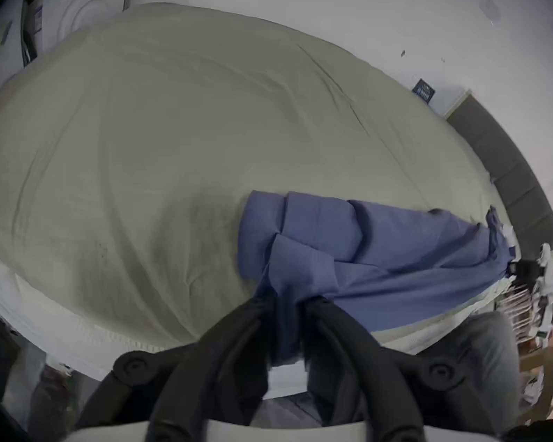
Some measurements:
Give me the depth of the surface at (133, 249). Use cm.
10.7 cm
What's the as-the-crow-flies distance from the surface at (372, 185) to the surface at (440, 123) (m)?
0.987 m
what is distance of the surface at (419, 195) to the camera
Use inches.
9.2 in
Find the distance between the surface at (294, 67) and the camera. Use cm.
28.4 cm
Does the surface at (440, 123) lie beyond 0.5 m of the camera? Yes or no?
yes
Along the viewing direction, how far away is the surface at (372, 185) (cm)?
20.1 cm
